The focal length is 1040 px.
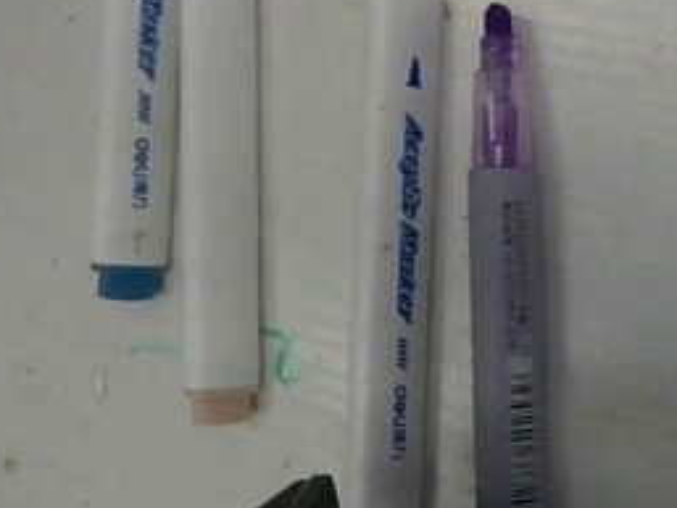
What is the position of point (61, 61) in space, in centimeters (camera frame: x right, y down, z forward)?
(-5.0, -3.6, 21.0)

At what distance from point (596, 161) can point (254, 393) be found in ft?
0.246

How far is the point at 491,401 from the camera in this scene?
0.539 ft

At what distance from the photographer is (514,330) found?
162 mm

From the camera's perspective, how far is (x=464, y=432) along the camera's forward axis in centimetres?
17.3

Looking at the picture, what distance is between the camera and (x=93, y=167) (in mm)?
207

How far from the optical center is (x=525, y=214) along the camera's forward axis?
0.161m

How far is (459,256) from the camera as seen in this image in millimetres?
173

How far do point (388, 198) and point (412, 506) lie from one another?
0.051 meters

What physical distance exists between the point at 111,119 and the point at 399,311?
0.204 feet

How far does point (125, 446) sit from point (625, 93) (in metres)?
0.115

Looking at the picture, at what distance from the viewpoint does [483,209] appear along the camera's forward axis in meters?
0.163

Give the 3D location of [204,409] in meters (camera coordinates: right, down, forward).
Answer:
(-0.023, 0.027, 0.187)

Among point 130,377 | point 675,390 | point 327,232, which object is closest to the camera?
point 675,390

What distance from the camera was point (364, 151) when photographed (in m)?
0.171

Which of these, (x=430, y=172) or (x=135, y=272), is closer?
(x=430, y=172)

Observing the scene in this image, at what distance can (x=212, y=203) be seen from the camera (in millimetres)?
185

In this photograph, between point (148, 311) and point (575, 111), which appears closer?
point (575, 111)

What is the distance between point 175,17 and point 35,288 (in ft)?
0.201

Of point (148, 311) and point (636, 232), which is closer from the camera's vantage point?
point (636, 232)

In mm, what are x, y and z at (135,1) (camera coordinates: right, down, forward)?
(-34, -43, 190)

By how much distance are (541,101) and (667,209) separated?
2.7cm

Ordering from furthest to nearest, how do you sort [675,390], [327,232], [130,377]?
[130,377] → [327,232] → [675,390]
